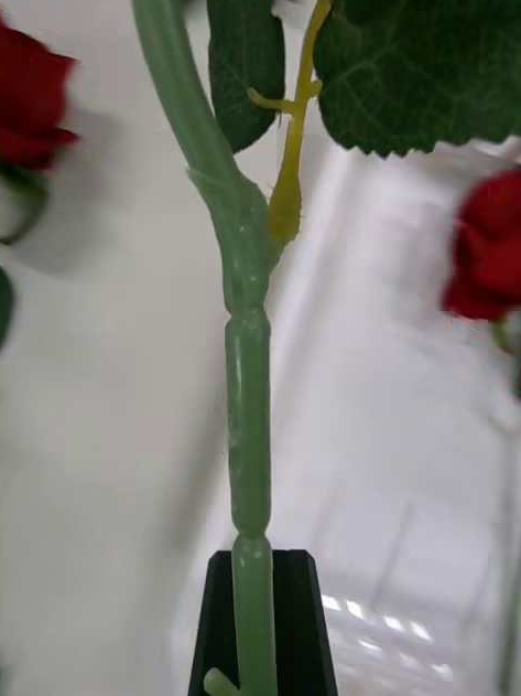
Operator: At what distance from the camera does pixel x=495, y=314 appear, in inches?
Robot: Somewhere near 10.4 inches.
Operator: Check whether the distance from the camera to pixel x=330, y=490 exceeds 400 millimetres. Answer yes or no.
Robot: No.
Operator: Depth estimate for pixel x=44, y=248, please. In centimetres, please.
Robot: Around 27.1 centimetres.
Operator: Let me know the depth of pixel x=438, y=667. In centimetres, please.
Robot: Maybe 27.3 centimetres.
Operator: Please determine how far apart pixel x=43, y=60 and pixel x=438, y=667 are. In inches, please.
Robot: 16.5 inches
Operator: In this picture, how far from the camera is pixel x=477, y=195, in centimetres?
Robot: 25.4 centimetres or so.
